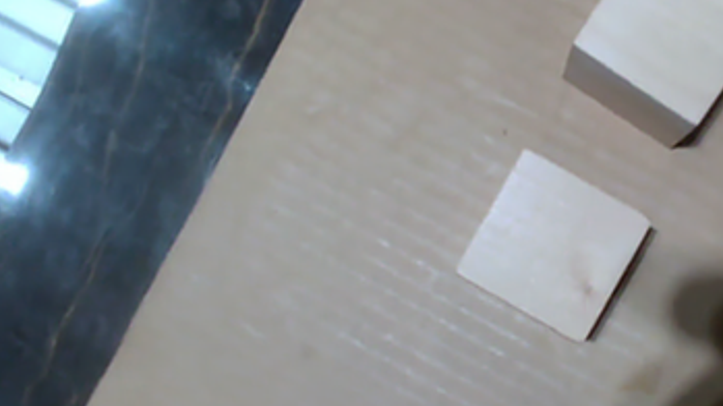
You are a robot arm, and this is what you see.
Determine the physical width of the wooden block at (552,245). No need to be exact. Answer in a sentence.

The breadth of the wooden block at (552,245) is about 5 cm.

